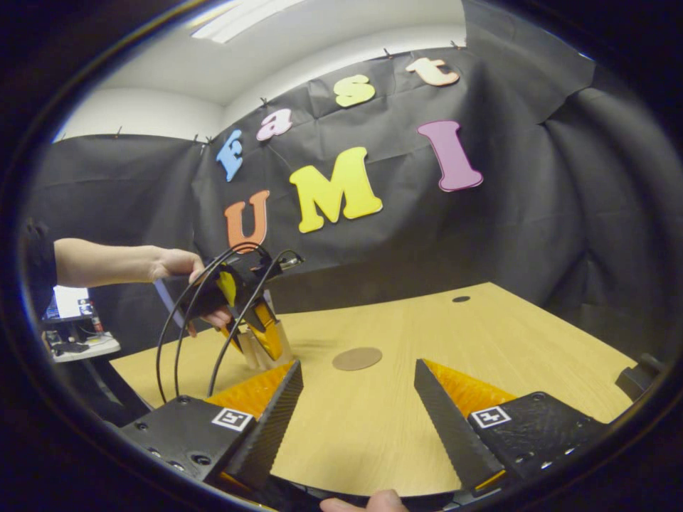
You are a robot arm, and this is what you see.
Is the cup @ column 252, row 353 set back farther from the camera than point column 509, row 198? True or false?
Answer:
false
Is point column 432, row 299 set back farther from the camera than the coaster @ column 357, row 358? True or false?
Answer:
true
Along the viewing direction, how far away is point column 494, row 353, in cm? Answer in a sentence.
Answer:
The distance from the camera to point column 494, row 353 is 23.4 centimetres.
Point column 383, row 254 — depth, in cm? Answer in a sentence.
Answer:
Along the camera's viewing axis, point column 383, row 254 is 76.7 centimetres out.
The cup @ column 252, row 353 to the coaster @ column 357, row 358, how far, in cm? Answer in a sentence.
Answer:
The segment joining the cup @ column 252, row 353 and the coaster @ column 357, row 358 has a length of 18.7 centimetres.
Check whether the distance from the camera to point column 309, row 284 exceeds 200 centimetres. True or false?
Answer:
false
